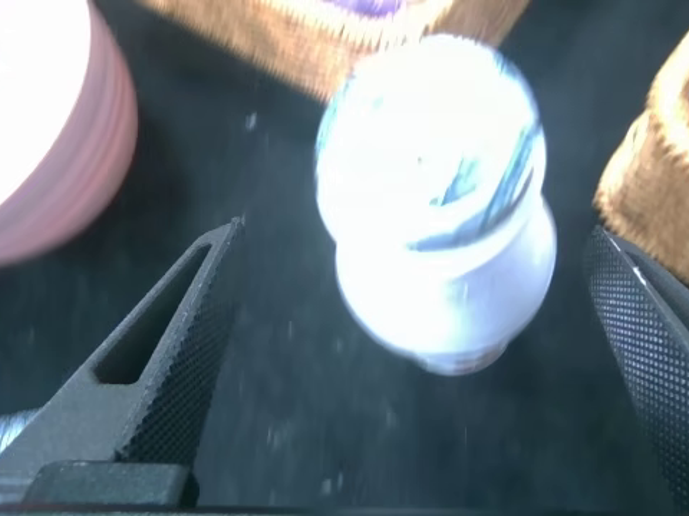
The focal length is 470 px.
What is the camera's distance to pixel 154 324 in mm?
95

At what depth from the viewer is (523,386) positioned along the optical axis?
177 mm

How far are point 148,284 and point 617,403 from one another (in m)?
0.213

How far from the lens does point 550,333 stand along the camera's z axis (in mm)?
180

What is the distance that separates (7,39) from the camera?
0.255 meters

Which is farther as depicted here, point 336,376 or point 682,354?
point 336,376

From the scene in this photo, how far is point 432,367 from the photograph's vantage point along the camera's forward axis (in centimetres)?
18.8

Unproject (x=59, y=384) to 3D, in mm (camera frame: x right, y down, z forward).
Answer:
(-136, 61, 231)

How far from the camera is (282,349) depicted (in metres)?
0.207

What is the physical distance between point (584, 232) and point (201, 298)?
0.517 ft

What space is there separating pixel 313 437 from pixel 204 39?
22.0cm

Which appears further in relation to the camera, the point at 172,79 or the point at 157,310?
the point at 172,79

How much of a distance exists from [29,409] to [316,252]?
157mm

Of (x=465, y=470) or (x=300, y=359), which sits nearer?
(x=465, y=470)

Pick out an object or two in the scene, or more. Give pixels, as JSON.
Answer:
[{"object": "bottle", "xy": [435, 245]}]

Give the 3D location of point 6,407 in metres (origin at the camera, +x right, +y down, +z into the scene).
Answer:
(-0.163, 0.073, 0.235)

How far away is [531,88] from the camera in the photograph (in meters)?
0.210

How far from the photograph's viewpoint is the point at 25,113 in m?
0.273
